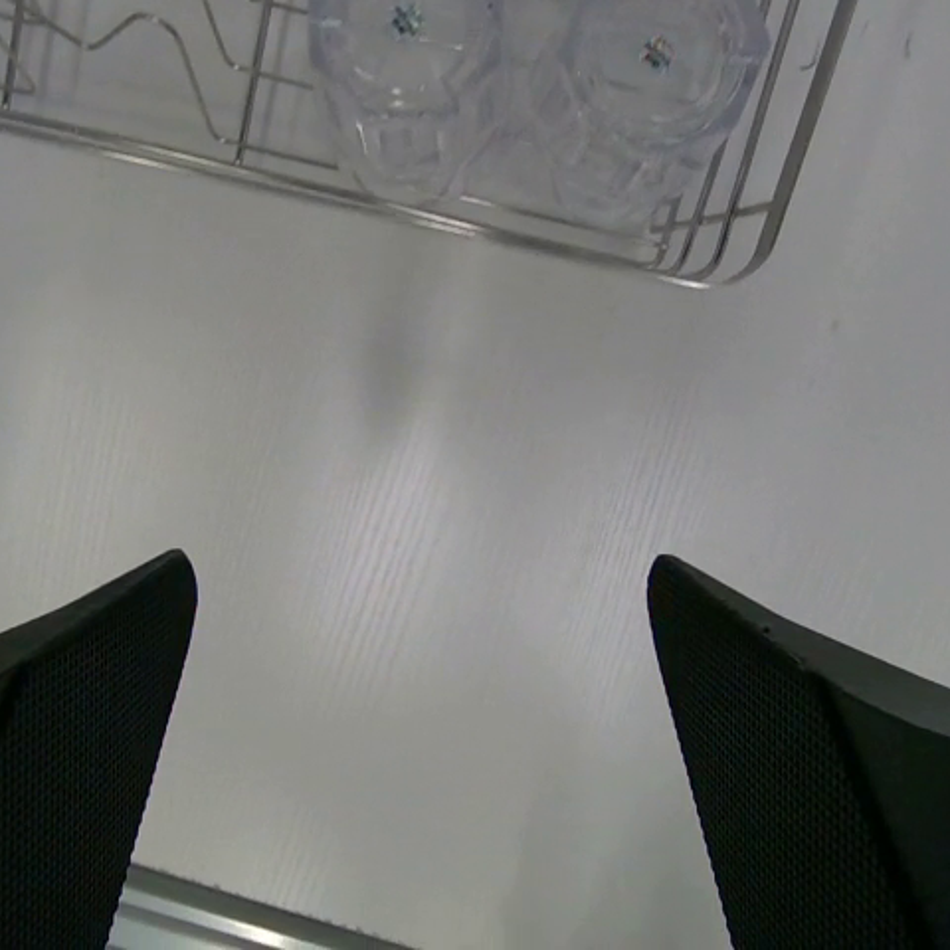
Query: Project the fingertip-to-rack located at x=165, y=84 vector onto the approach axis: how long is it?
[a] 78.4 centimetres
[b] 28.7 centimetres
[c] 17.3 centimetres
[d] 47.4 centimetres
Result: b
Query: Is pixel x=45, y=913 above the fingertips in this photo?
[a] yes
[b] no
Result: b
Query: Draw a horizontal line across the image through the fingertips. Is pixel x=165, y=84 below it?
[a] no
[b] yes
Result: a
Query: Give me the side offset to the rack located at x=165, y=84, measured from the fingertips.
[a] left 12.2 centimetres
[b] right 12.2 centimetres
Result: a
